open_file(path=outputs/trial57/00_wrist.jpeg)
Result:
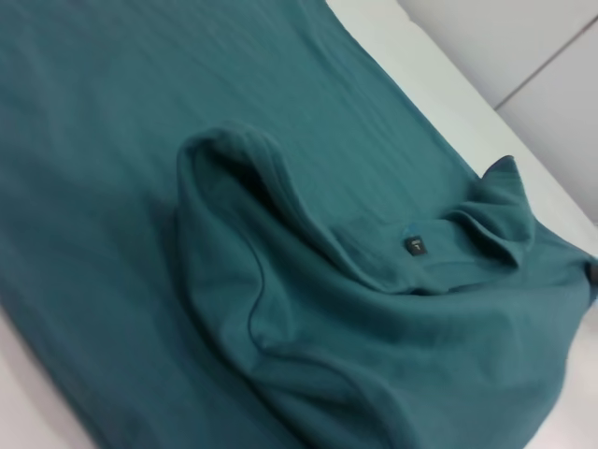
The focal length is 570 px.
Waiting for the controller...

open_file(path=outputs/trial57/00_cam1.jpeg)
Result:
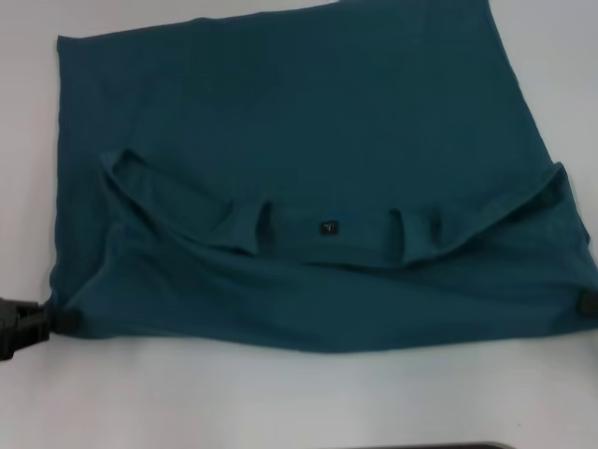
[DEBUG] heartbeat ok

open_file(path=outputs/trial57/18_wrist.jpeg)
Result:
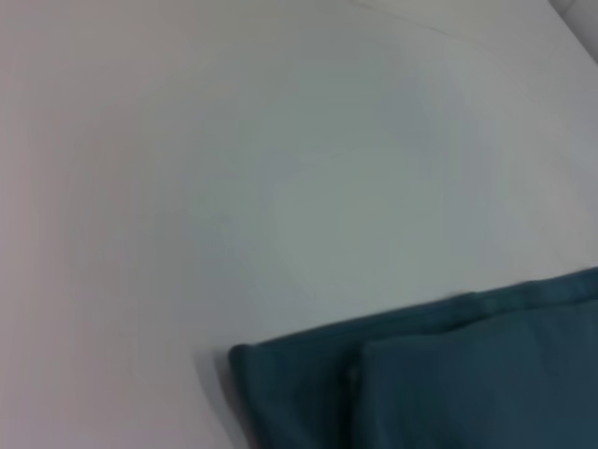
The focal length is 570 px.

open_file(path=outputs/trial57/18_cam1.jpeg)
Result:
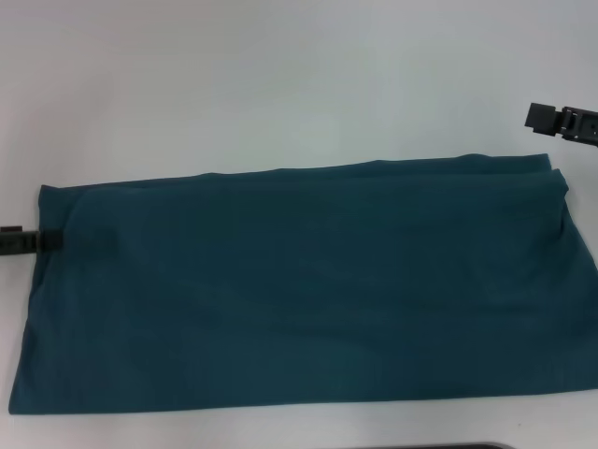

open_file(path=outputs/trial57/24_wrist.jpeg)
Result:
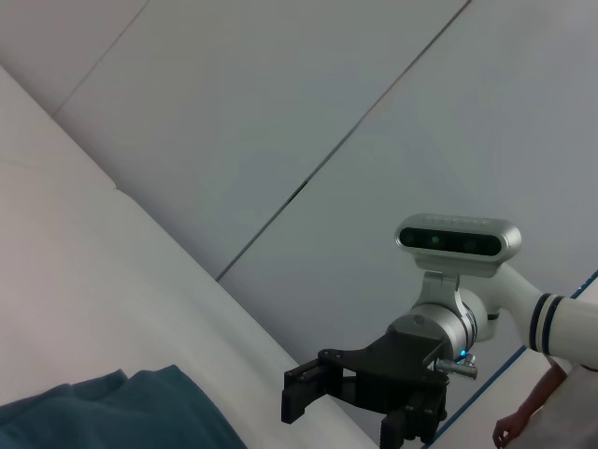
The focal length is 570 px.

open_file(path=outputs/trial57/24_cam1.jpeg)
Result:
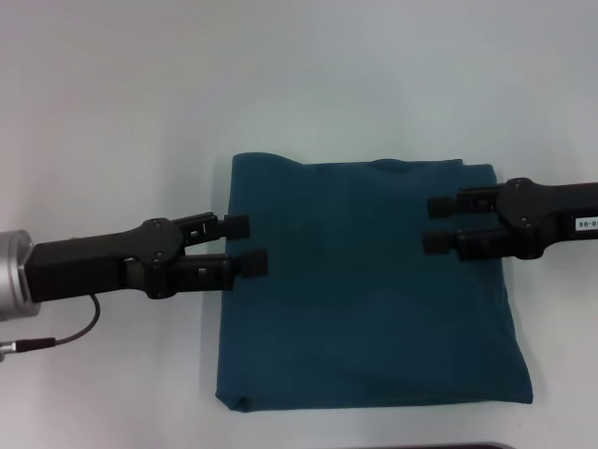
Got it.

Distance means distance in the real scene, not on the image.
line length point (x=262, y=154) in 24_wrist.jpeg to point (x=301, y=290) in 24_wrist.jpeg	21.4 centimeters
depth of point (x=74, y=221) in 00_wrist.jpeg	24.1 centimeters
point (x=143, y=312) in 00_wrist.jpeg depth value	23.4 centimeters
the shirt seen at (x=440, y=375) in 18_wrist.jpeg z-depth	26.9 centimeters
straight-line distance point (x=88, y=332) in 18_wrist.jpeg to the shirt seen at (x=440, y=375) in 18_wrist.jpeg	15.9 centimeters
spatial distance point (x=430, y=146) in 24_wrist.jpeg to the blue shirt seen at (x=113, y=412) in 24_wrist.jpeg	59.0 centimeters
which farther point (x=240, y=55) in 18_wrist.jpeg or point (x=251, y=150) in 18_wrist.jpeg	point (x=240, y=55) in 18_wrist.jpeg
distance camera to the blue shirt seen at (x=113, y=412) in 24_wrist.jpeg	37.8 centimeters
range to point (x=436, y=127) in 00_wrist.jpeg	64.1 centimeters
